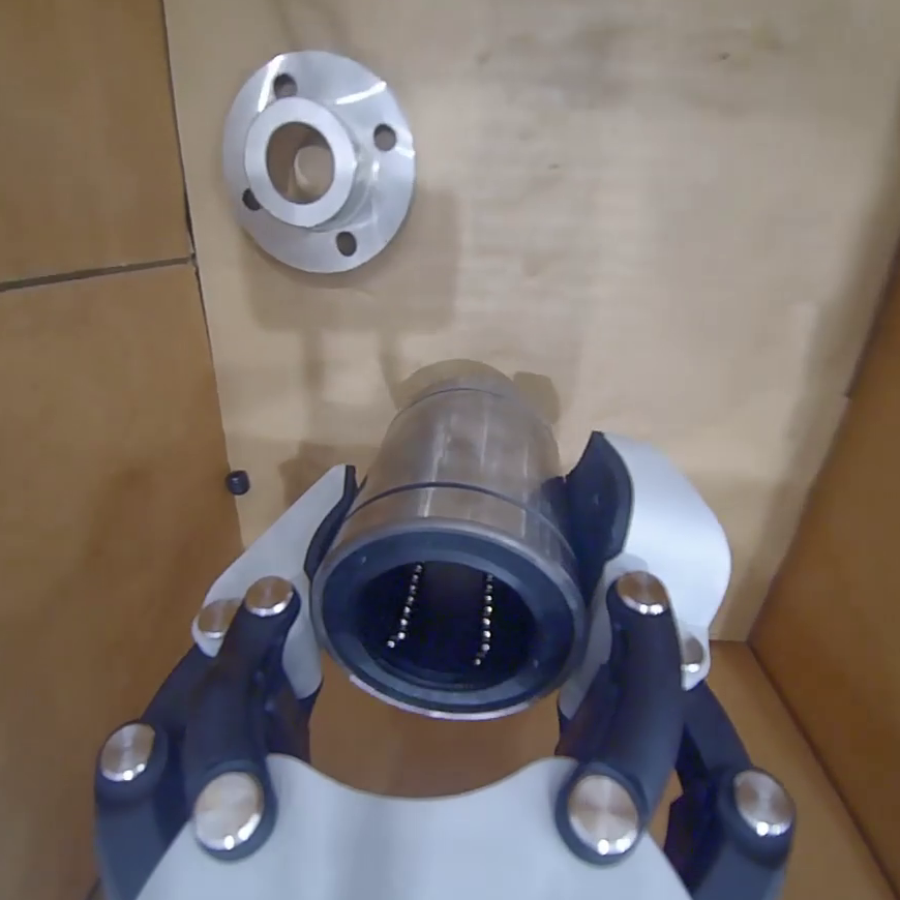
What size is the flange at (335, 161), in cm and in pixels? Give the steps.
Real size ≈ 5.4 cm
Opposite edges: (223, 161), (414, 161)
Apparent size = 414 - 223 = 191 px
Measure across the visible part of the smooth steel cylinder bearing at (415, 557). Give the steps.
Real size ≈ 4.8 cm
Opposite edges: (317, 574), (567, 531)
Apparent size = √((567 - 317)² + (574 - 531)²) = 254 px
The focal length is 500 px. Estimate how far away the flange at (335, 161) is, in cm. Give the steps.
Distance = focal length × real size / apparent size = 500 × 5.4 / 191 = 14.1 cm
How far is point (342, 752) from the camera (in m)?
0.162
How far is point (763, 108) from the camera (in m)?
0.123
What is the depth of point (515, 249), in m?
0.147
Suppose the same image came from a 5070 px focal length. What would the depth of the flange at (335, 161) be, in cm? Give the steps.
Distance = focal length × real size / apparent size = 5070 × 5.4 / 191 = 143.3 cm
